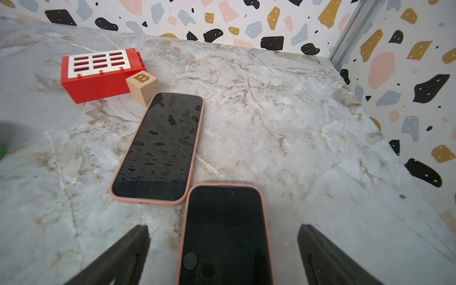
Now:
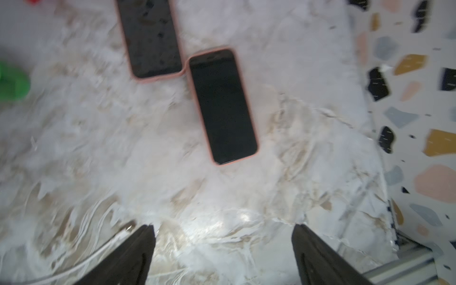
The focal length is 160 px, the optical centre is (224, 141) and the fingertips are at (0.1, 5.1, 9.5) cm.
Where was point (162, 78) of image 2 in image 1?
[148, 202]
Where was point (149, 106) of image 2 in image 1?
[107, 241]
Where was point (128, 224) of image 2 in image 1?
out of view
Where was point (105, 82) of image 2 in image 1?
[78, 185]
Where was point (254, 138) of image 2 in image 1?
out of view
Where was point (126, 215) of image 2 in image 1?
out of view
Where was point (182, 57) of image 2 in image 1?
[190, 181]
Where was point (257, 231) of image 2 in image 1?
out of view
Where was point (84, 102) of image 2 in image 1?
[26, 205]
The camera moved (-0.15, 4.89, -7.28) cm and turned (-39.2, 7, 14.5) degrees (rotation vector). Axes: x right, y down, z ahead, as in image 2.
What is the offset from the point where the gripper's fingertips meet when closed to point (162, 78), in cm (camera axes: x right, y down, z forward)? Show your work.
Same point in image 1: (148, 202)
Lens distortion: small, but non-square pixels can throw off triangulation
Depth: about 22.0 cm
Right of the camera: about -8.6 cm
Down from the camera: about -8.1 cm
From the fingertips = (right, down, depth) - fingertips = (-8.6, -8.1, 22.0) - (0.1, 5.1, 9.5) = (-8.7, -13.2, 12.5) cm
If I closed now, would that point be between the fingertips? no
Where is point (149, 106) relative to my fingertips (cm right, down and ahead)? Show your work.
Same point in image 1: (107, 241)
Lens distortion: small, but non-square pixels can throw off triangulation
Depth: about 22.3 cm
Right of the camera: about -10.4 cm
Down from the camera: about -4.6 cm
From the fingertips = (right, down, depth) - fingertips = (-10.4, -4.6, 22.3) - (0.1, 5.1, 9.5) = (-10.5, -9.7, 12.8) cm
If I closed now, would that point be between the fingertips? no
